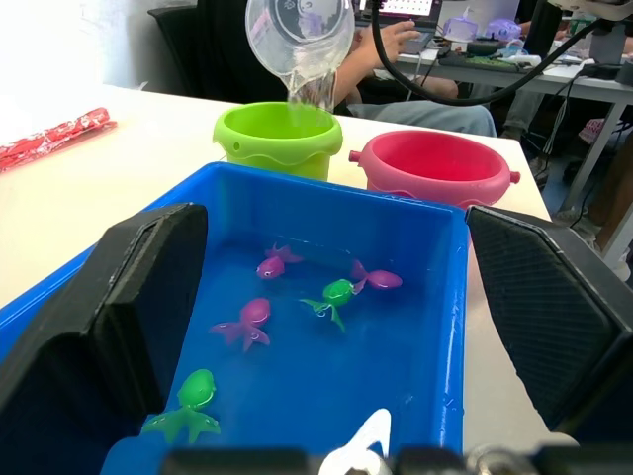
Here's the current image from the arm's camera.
Pick the farther one: the point at 371,180 or the point at 178,59.
The point at 178,59 is further.
Please report the distance between the lens and the point at 533,396. Measure in centimetres. No need to be exact.
Its depth is about 7 centimeters.
The point at 247,142 further away than the point at 104,281?
yes
I need the depth offset of the point at 614,85 relative to the point at 16,172, please. Measure in centimetres. No need to be exact.
Depth difference is 47 centimeters.
Calculate the distance from the point at 614,85 to the point at 16,172. Measure in centimetres. No need to be exact.
I'd say 121 centimeters.
So how far is the point at 104,281 from the point at 247,142 in centimetres? No need to be exact.
That's roughly 26 centimeters.
